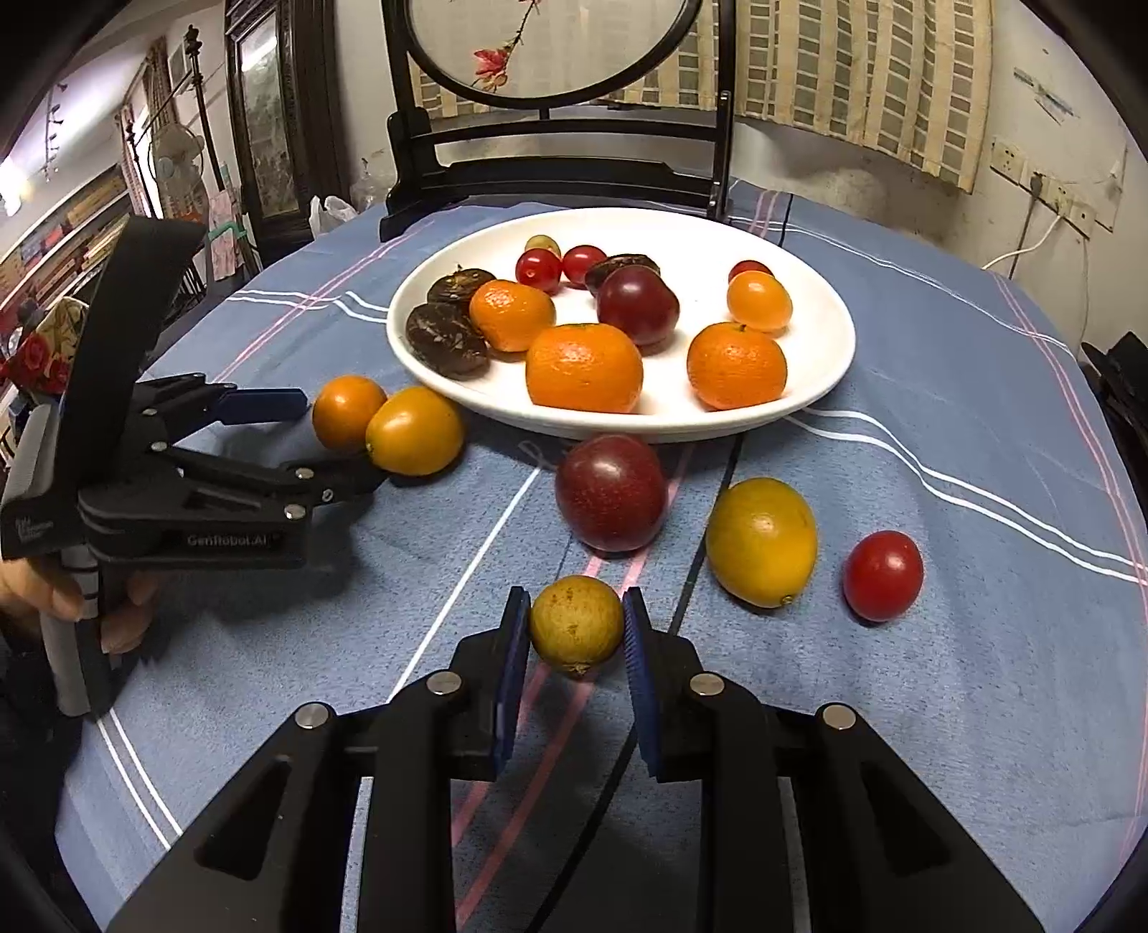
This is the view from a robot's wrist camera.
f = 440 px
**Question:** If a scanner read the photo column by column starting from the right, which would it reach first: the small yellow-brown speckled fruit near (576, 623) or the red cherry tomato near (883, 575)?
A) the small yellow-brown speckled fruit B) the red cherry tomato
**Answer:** B) the red cherry tomato

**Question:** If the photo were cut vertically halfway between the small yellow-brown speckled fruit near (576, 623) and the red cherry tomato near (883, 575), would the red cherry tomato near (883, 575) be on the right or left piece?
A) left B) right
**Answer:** B) right

